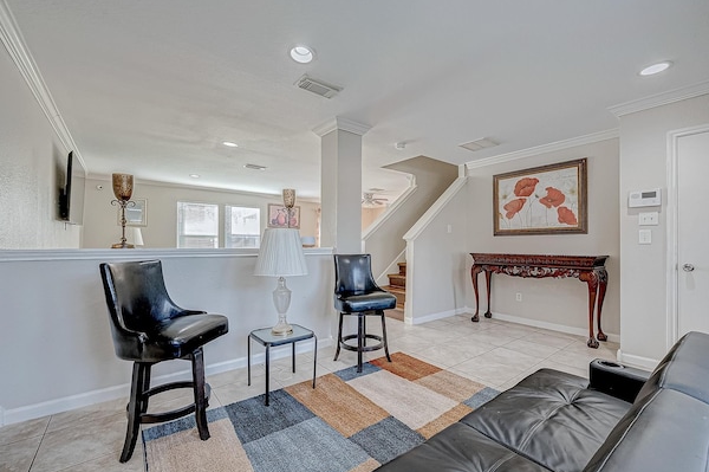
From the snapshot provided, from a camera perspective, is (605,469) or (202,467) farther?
(202,467)

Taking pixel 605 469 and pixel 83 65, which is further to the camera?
pixel 83 65

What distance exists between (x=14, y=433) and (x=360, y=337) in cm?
223

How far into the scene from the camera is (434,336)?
365 centimetres

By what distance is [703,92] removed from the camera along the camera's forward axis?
8.11ft

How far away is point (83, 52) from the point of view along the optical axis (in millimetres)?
2133

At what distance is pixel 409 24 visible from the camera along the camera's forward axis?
1823 millimetres

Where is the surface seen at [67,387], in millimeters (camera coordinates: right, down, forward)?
(-1898, 1004, 2094)

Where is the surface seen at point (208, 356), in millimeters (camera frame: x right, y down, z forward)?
(-1211, 1004, 2610)

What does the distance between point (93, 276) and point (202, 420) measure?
1310mm

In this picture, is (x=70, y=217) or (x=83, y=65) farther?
(x=70, y=217)

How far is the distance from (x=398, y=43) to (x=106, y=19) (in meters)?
1.71

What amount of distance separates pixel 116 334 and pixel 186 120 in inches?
95.7

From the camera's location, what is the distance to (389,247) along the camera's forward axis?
5.76 meters

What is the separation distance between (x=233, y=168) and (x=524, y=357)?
504 cm

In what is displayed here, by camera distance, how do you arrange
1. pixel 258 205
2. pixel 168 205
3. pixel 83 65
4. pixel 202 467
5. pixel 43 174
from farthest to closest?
pixel 258 205 → pixel 168 205 → pixel 43 174 → pixel 83 65 → pixel 202 467

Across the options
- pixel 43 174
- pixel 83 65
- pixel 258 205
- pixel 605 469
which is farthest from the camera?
pixel 258 205

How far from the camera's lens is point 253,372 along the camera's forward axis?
2.66 meters

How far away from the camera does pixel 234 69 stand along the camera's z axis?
232cm

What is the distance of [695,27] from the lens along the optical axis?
1.81 metres

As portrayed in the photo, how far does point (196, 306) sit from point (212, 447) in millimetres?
1174

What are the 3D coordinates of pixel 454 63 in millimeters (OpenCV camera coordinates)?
(708, -1219, 2201)

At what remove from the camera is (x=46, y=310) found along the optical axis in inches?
81.2
